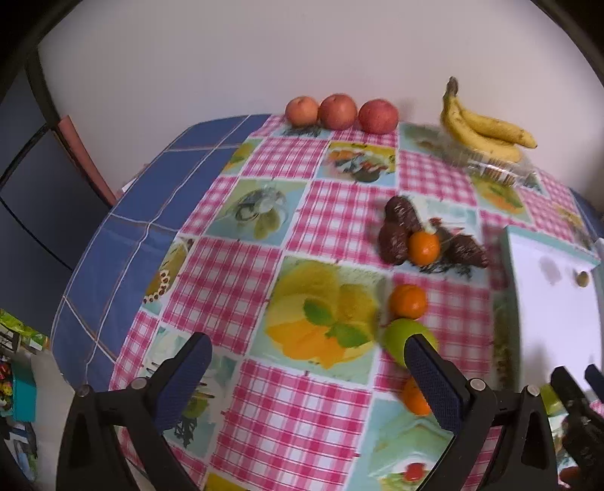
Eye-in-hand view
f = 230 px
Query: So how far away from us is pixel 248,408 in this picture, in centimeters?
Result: 18.0 cm from the camera.
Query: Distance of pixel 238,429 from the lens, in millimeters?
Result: That's 169 mm.
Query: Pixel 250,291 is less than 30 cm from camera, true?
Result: Yes
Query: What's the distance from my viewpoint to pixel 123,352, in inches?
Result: It's about 8.5 in away.
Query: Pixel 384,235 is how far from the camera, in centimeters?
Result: 22.6 cm, roughly.
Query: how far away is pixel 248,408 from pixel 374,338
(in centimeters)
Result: Roughly 13.4 cm in a straight line.
